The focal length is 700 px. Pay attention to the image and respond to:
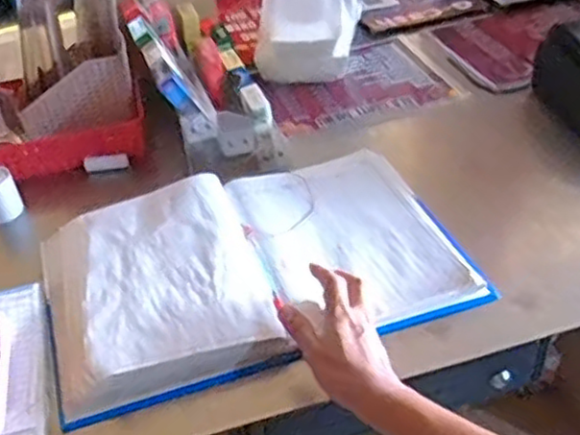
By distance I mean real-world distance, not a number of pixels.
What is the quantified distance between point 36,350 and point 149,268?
14.4 centimetres

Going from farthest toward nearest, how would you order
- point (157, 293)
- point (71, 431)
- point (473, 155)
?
point (473, 155)
point (157, 293)
point (71, 431)

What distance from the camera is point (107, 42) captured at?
0.93 meters

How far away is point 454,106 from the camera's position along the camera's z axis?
101.8 cm

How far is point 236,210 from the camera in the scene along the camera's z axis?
0.82 metres

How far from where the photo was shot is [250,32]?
120.7 centimetres

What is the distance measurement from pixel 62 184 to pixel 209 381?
422 mm

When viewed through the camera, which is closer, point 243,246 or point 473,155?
point 243,246

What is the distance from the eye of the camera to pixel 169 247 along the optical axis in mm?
764

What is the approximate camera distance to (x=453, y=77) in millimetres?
1067

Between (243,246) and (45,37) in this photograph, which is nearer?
(243,246)

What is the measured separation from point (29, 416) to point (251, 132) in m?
0.43

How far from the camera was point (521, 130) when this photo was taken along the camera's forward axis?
0.94 m

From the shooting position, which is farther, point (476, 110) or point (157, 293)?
point (476, 110)

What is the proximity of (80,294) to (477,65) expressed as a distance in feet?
2.26

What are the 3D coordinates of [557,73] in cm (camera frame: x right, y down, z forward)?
(34.0, -18.5, 93.2)

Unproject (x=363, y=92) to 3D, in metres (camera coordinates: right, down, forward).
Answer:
(0.107, -0.185, 1.045)

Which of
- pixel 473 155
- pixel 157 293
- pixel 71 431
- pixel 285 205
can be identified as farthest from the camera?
pixel 473 155

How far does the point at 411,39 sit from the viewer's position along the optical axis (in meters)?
1.17

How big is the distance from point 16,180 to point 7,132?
9.8 cm

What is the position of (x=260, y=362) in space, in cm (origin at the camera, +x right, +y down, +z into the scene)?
(-2.9, 14.0, 67.9)

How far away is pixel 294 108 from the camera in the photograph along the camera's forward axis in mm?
1040

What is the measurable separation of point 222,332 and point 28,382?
0.643 feet
